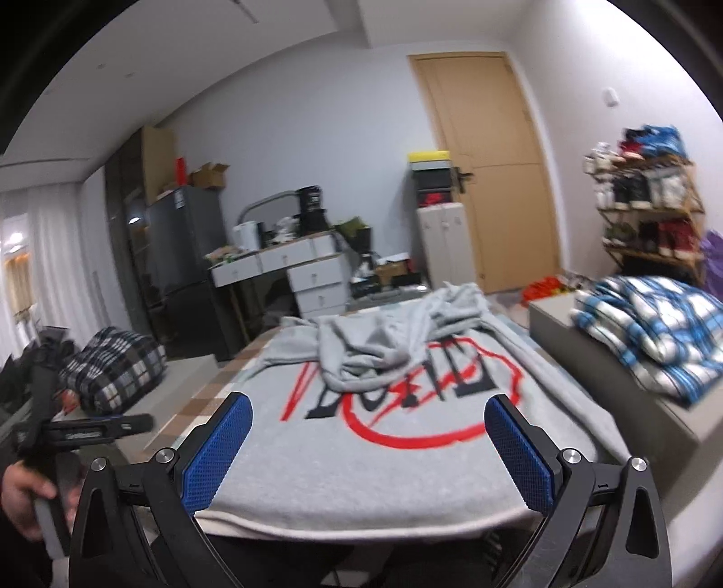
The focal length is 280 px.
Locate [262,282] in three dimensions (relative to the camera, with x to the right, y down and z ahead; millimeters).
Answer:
(-810, -224, 1985)

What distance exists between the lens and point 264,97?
155.8cm

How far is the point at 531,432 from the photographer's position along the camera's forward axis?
0.075m

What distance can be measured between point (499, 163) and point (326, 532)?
2075mm

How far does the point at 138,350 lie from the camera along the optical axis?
1.271ft

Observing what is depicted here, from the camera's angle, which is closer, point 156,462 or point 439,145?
point 156,462

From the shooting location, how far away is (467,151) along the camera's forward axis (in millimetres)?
1578

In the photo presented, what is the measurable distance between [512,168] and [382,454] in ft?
6.569

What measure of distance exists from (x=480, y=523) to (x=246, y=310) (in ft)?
6.741

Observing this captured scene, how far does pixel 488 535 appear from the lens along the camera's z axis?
0.153 m

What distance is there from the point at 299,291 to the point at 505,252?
1423 mm

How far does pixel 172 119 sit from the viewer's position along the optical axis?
63.57 inches

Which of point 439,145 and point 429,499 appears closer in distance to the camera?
point 429,499

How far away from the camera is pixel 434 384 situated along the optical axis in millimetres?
346

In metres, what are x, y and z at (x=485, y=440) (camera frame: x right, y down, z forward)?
(0.113, 0.125, 0.232)

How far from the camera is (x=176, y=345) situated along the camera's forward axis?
1933mm

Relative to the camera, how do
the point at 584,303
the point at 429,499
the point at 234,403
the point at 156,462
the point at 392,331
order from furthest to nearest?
the point at 392,331, the point at 584,303, the point at 429,499, the point at 234,403, the point at 156,462

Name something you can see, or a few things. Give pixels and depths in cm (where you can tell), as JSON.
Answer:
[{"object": "sweatshirt", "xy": [384, 452], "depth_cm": 25.1}, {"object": "blue plaid garment", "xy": [651, 335]}]
